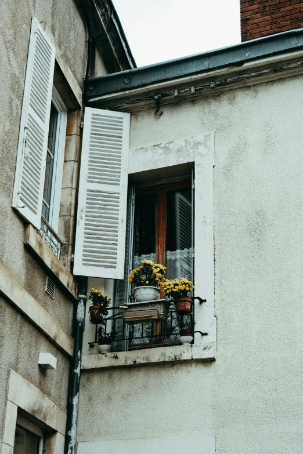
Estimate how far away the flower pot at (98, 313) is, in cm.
689.5
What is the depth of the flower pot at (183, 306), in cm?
660.5
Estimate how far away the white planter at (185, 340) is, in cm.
653.1
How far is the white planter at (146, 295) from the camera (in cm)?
673.8
